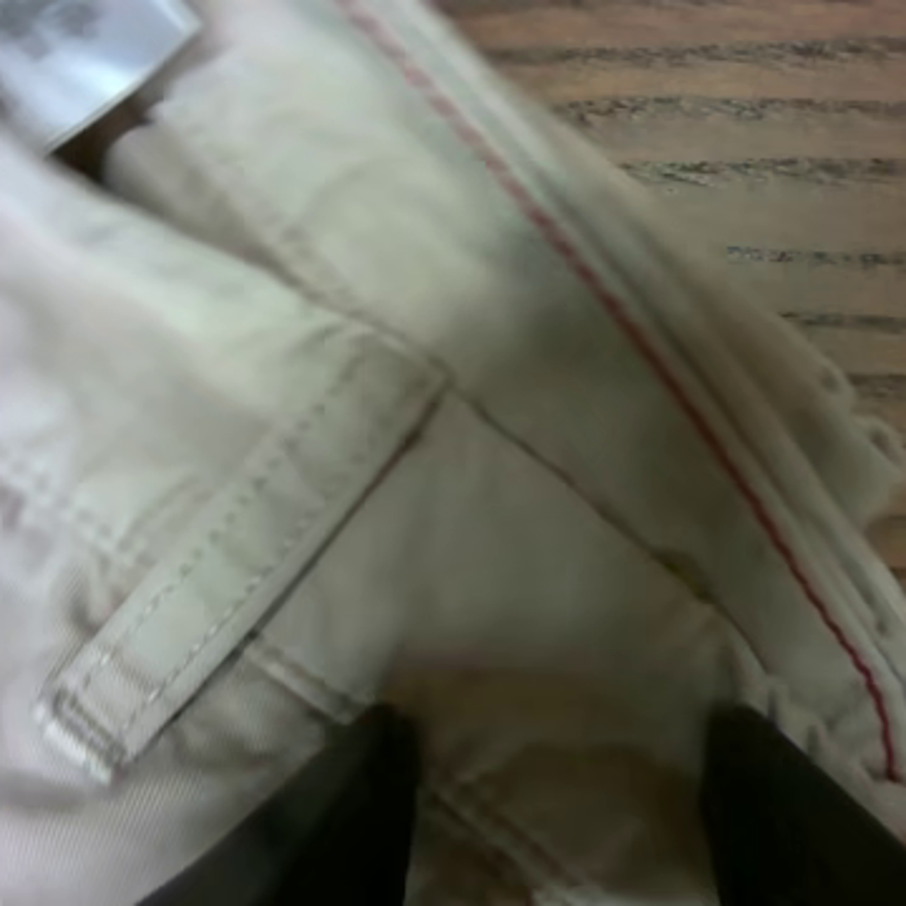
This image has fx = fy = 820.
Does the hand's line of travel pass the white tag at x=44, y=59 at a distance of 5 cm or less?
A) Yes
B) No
B

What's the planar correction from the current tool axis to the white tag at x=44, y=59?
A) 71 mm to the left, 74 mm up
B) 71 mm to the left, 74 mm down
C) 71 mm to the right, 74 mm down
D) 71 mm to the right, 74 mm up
A

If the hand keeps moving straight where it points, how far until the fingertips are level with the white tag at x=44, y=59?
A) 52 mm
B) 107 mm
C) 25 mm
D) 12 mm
A

